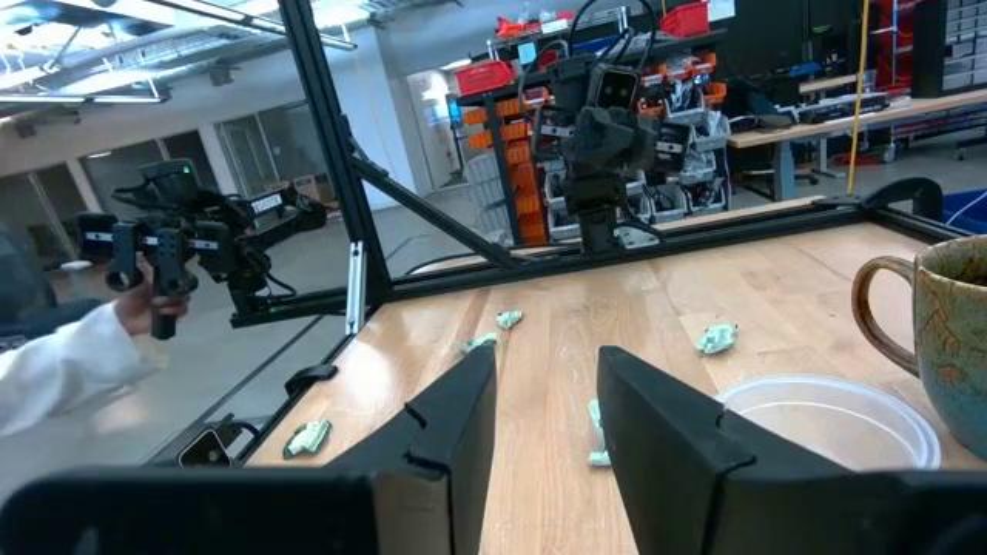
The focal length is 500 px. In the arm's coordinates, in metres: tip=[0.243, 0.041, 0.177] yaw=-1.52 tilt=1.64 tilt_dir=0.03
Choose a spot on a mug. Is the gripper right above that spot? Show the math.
Mug: pixel (961, 269)
Going straight down, the gripper lands: below the image
Gap right in the image ≈ 0.255 m
Gap up in the image ≈ 0.184 m
Image right, in the arm's axes = (cos(yaw), sin(yaw)) = (cos(-1.52), sin(-1.52)) = (0.051, -0.999)
Image up, in the arm's axes = (-sin(yaw), cos(yaw)) = (0.999, 0.051)
Move = gap right × image right + gap up × image up = 0.255 × (0.051, -0.999) + 0.184 × (0.999, 0.051) = (0.197, -0.245) m
Target = tip + move = (0.243, 0.041) + (0.197, -0.245) = (0.440, -0.204) m
Distance to move = √(0.197² + (-0.245)²) = 0.314 m
Lined up (within 0.02 m)? 0.314 ≥ 0.02, so no
